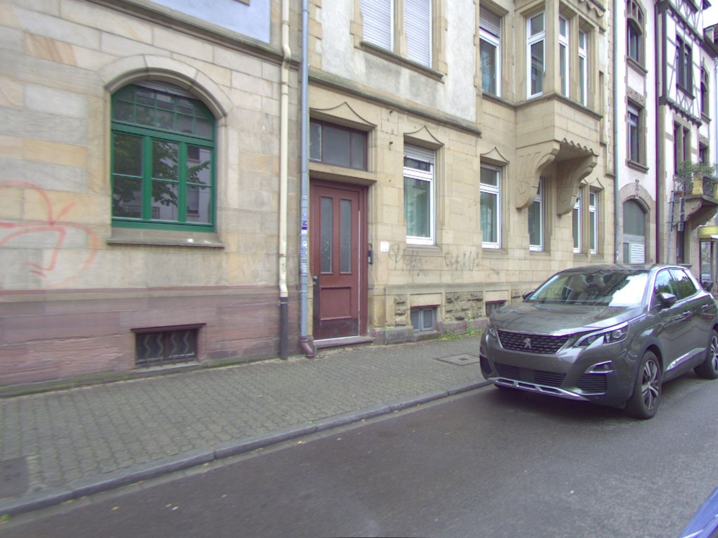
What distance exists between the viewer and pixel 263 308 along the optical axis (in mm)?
6798

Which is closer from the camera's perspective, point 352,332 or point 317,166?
point 317,166

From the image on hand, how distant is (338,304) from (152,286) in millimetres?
3141

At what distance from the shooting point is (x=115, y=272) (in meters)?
5.65

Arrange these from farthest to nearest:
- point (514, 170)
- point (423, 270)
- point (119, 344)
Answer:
point (514, 170)
point (423, 270)
point (119, 344)

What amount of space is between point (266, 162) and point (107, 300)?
2878mm

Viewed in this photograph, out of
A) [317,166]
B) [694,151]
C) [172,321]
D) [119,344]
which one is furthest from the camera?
[694,151]

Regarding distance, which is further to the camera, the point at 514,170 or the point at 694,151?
the point at 694,151

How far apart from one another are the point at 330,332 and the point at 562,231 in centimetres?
792

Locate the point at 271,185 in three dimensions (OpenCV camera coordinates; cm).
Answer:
(-134, -125, 694)

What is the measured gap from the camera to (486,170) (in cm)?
1130

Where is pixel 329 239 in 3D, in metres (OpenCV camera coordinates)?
(-0.51, -0.51, 7.85)

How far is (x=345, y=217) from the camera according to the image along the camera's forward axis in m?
8.28

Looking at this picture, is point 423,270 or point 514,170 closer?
point 423,270

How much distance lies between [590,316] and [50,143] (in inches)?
246

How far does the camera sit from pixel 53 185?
5275 mm

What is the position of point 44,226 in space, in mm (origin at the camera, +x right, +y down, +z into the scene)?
(-3595, -474, 5236)

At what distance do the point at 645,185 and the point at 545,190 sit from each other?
261 inches

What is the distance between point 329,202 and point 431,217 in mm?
2589

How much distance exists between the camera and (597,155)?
1142 centimetres

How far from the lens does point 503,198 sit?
1087cm

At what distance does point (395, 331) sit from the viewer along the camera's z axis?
834 centimetres

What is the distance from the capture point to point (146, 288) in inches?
231
